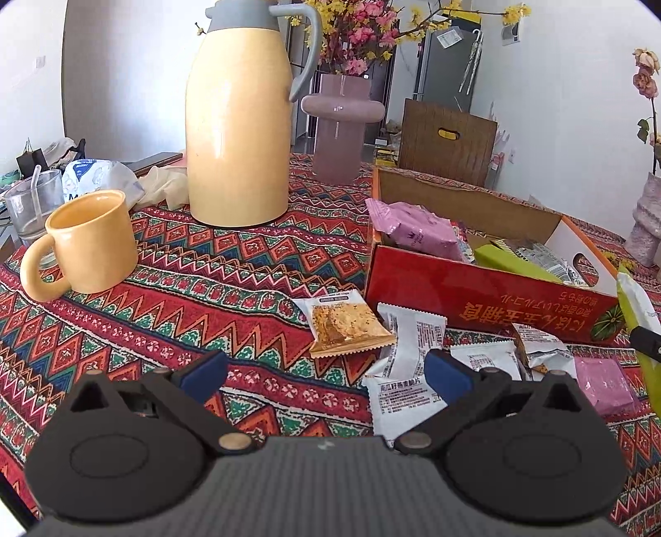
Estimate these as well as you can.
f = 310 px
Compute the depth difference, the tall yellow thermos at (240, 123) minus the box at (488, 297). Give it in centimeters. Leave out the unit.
6.8
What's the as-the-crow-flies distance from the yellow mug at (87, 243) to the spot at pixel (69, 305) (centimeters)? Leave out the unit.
7.0
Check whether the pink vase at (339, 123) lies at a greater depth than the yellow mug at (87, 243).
Yes
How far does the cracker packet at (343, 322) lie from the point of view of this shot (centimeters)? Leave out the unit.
24.2
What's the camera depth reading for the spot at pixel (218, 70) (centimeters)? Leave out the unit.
26.8
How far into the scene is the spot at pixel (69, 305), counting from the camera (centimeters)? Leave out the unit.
22.8
